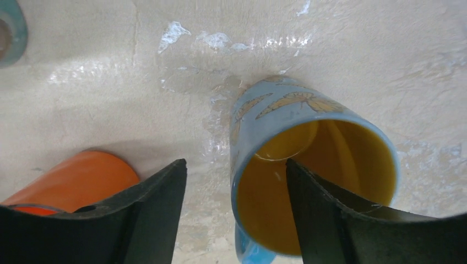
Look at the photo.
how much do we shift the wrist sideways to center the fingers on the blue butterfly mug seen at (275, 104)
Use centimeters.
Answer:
2.2 cm right
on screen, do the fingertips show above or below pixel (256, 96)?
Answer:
below
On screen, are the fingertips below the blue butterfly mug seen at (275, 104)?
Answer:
yes
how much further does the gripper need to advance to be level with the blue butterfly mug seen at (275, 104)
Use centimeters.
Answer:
1.9 cm
